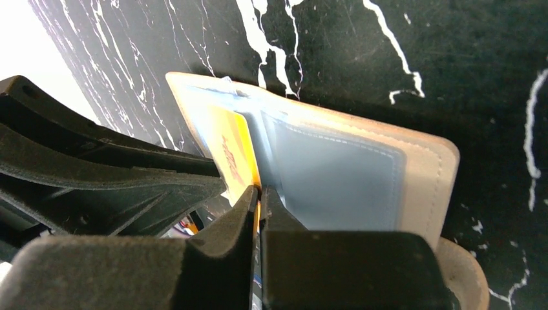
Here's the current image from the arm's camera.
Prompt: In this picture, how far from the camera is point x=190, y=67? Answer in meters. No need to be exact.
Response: Close to 0.16 m.

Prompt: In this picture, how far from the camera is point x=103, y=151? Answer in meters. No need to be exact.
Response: Close to 0.16 m.

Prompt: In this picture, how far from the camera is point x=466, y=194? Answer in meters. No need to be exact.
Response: Close to 0.08 m.

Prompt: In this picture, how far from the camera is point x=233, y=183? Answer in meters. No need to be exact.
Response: Close to 0.17 m.

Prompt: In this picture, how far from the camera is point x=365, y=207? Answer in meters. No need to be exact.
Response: Close to 0.10 m.

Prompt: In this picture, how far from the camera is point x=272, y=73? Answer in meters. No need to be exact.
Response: Close to 0.11 m.

